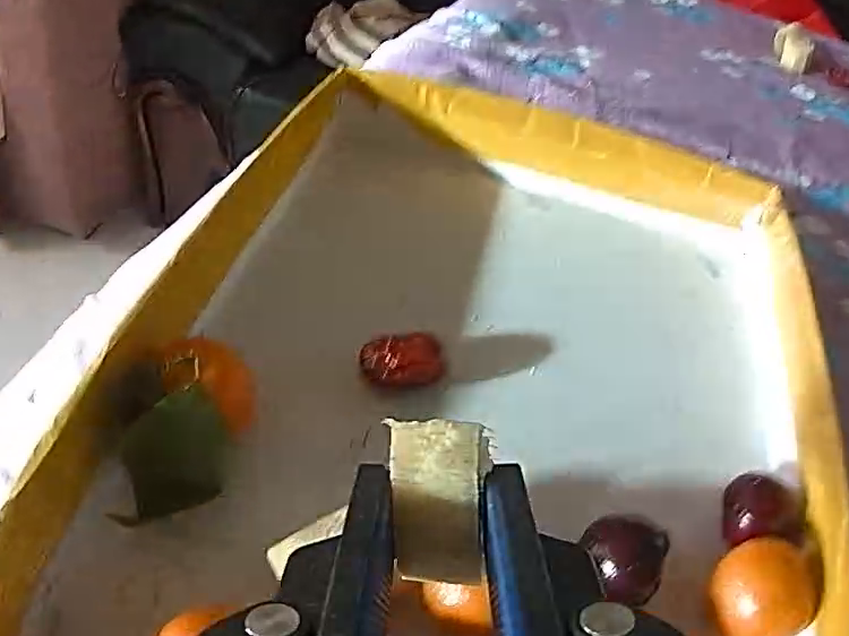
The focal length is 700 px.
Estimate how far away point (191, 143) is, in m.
1.305
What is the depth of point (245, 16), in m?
1.154
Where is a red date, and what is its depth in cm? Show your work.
Position in the image: (396, 362)
Edge pixels: (359, 365), (443, 357)
Size in pixels = √((443 - 359)² + (365 - 357)²) = 84 px
Actual size ≈ 2.9 cm
Depth = focal length × actual size / size in pixels = 700 × 2.9 / 84 = 24.2 cm
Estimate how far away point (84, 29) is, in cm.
110.7
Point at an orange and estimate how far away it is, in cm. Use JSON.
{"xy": [761, 587], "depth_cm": 17.3}
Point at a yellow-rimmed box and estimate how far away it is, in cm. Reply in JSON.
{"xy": [616, 295], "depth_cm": 29.6}
